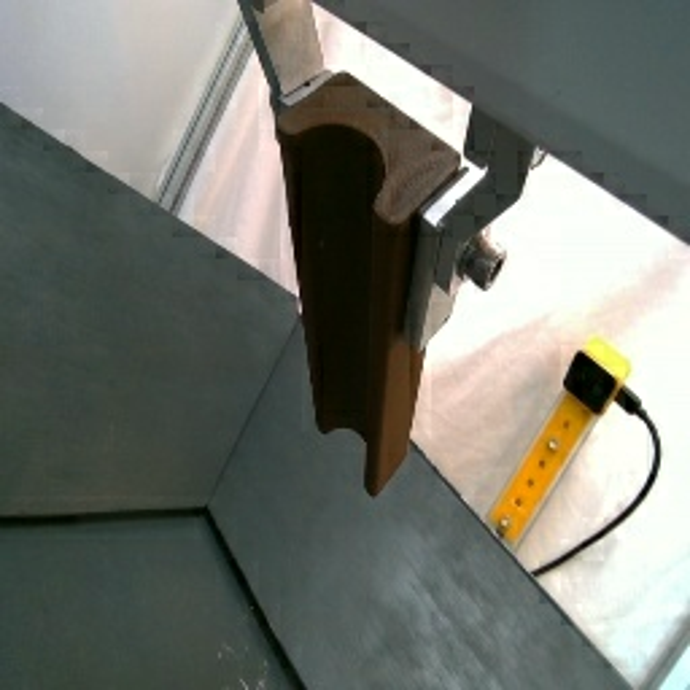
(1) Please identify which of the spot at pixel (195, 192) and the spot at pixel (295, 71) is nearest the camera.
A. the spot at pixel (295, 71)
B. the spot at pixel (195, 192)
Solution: A
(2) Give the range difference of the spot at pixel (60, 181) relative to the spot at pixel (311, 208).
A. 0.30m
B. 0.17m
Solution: B
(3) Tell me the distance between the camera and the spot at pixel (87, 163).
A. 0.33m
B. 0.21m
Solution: A
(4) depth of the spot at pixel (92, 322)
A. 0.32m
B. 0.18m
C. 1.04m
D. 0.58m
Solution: A
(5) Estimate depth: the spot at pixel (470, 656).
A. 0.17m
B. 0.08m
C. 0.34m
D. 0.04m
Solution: C
